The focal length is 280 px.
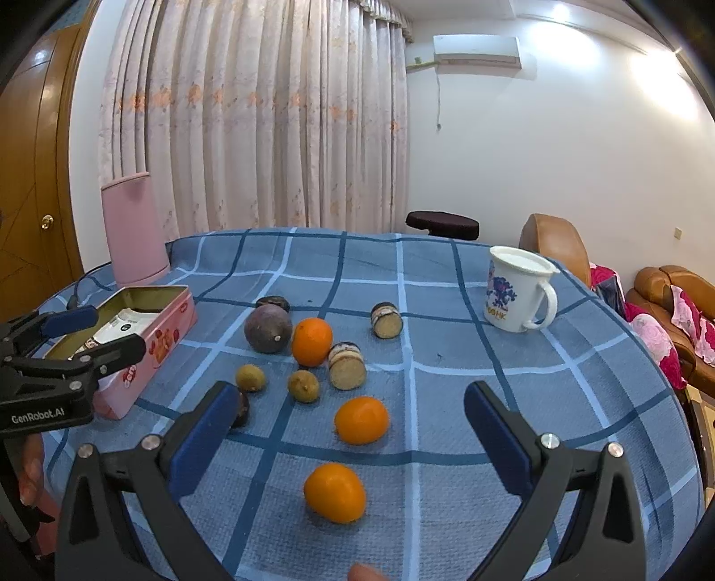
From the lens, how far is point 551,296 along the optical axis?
265mm

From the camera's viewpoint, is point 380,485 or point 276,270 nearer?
point 380,485

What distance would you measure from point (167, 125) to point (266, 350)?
1.165 meters

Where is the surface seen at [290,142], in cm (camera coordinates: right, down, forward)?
(-32.7, -91.2, 130.3)

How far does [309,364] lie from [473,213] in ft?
8.348

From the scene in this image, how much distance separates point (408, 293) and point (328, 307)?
125mm

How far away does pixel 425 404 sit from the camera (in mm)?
219

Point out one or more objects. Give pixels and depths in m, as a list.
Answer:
- pink kettle (132, 228): 0.394 m
- larger orange (312, 341): 0.250 m
- dull purple round fruit (268, 329): 0.262 m
- white mug (519, 291): 0.293 m
- bench (442, 223): 1.962 m

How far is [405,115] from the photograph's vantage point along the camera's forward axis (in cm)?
205.5

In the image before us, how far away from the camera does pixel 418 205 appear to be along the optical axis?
252.0 centimetres

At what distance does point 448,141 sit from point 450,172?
0.316m

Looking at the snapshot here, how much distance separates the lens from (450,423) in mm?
200

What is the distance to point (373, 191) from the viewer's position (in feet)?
7.066

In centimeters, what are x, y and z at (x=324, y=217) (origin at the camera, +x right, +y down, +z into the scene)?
(-16.3, -59.4, 176.1)

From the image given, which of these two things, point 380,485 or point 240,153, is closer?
point 380,485

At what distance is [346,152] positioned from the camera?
1.735m

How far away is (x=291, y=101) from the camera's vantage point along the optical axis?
46.32 inches

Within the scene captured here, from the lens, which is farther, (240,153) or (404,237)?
(240,153)
